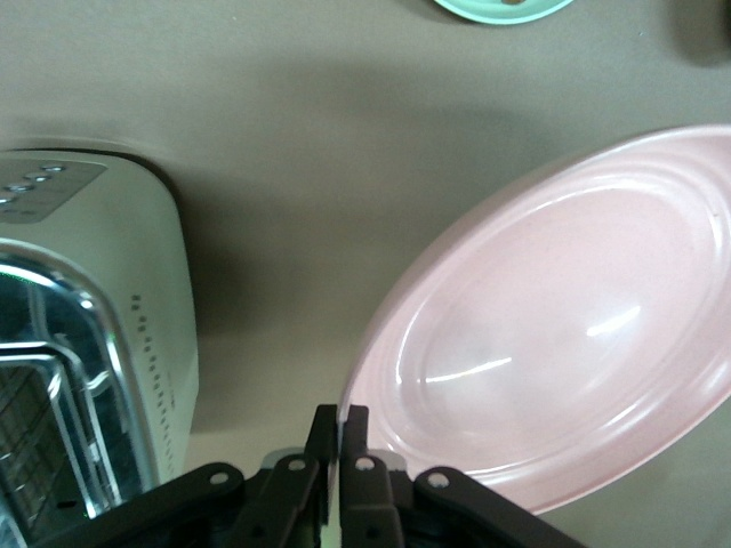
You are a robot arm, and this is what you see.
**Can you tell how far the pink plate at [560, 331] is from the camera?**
Approx. 18.4 cm

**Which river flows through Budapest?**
The Danube flows through Budapest.

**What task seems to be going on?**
The gripper seems to be picking up or placing a pink plate.

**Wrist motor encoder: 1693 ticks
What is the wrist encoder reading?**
1693 ticks

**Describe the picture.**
A black gripper holds the edge of a shiny pale pink plate beside a cream and silver toaster-like appliance on a plain grey-beige surface, with part of a mint green dish at the top.

